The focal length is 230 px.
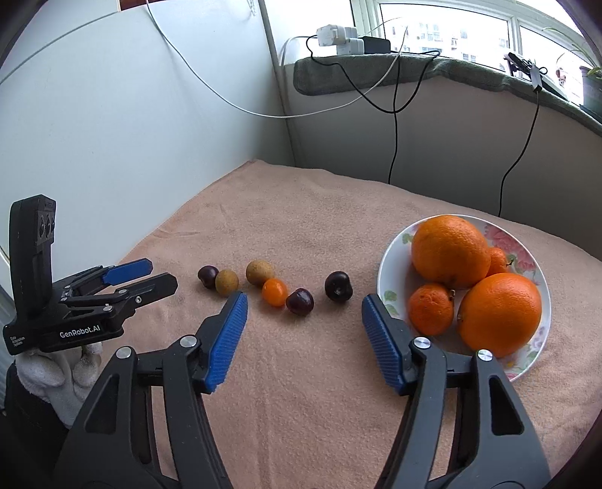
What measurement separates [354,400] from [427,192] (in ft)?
1.334

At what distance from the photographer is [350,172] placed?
1.641 feet

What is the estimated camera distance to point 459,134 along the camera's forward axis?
30.2 centimetres

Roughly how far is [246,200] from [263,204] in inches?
1.43

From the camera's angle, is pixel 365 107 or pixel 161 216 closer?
pixel 161 216

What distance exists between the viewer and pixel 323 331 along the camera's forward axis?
186mm

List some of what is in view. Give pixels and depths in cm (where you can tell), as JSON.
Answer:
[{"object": "dark cherry", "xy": [208, 275], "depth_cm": 23.1}, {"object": "floral plate", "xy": [393, 248], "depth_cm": 19.8}, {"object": "small orange kumquat", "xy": [274, 291], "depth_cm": 20.7}, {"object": "white wall", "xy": [112, 131]}, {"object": "pink towel", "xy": [301, 394], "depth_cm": 14.5}]

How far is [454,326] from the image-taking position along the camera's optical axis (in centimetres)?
14.7

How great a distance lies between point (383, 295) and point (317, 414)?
10.4 cm

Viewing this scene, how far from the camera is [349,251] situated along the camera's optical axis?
244mm

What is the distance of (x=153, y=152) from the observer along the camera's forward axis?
0.947 feet

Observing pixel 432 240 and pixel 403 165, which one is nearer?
pixel 432 240

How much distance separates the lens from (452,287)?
149mm

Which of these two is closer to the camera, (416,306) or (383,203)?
(416,306)

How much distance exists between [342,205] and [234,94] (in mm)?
307

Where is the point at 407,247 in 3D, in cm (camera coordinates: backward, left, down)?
(-20.2, -9.8, 0.9)

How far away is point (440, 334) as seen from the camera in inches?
5.69

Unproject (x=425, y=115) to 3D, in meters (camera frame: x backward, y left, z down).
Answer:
(-0.321, -0.215, -0.213)
